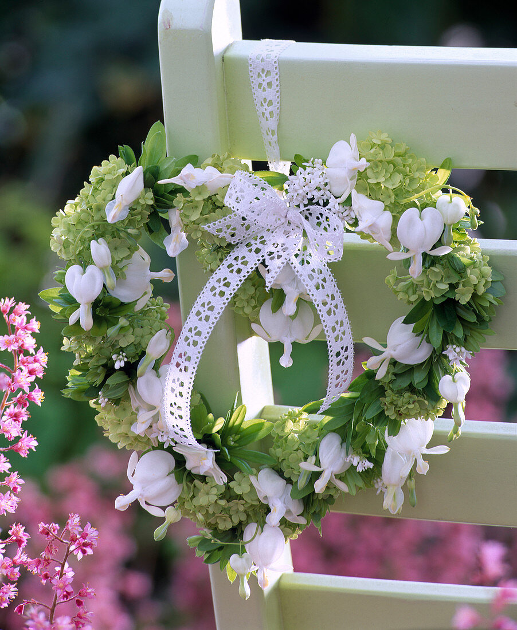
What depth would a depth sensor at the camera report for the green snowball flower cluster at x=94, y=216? About 59.1cm from the camera.
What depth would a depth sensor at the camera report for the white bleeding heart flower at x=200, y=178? About 57.7cm from the camera.
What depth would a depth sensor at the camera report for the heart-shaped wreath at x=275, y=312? About 60.7cm from the camera.
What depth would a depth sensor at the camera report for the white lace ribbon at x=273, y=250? About 58.8cm from the camera.
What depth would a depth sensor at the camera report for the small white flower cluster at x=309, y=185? About 57.6cm from the camera.
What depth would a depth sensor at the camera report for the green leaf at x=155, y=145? About 59.2cm from the camera.
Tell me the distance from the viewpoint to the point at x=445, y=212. Estimated at 55.3cm.
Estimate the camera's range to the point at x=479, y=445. About 64.7cm.
